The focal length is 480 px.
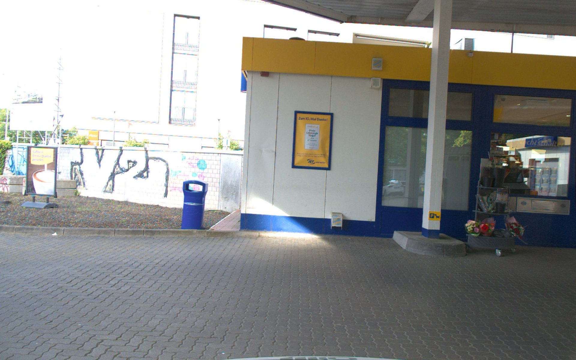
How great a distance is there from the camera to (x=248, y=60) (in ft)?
29.9

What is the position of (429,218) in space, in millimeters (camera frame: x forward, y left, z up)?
(8459, -2390, -693)

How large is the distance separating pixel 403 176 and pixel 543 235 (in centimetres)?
289

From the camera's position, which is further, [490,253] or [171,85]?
[171,85]

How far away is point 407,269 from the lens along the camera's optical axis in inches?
274

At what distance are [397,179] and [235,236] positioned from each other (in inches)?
128

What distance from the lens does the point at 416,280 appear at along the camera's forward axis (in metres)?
6.38

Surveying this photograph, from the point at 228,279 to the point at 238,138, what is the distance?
34.5 meters

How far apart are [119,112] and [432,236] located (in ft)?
113

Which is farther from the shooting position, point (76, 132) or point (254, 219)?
point (76, 132)

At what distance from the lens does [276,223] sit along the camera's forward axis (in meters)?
9.25

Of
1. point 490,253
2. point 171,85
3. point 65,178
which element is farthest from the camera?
point 171,85

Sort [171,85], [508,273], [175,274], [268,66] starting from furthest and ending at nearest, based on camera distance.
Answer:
[171,85] > [268,66] > [508,273] > [175,274]

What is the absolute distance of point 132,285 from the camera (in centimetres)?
586

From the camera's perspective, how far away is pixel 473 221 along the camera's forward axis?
26.8 ft

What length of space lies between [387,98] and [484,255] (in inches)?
127

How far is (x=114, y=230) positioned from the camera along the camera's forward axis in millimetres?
9214

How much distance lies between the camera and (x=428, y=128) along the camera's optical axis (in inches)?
367

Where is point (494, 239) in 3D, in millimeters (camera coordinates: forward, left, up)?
(8074, -3367, -985)

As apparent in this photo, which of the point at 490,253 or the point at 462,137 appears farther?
the point at 462,137

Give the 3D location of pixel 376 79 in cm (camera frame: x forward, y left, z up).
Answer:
(909, -158, 174)

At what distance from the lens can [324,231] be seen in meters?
9.27

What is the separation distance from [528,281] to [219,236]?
525cm
